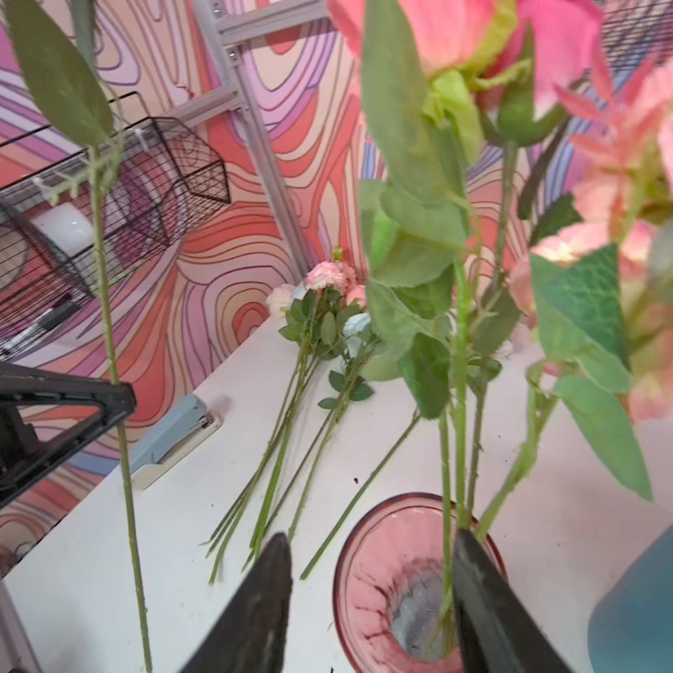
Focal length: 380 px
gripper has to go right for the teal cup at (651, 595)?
Yes
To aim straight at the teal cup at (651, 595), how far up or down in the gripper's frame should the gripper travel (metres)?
0.137 down
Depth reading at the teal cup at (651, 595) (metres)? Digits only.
0.220
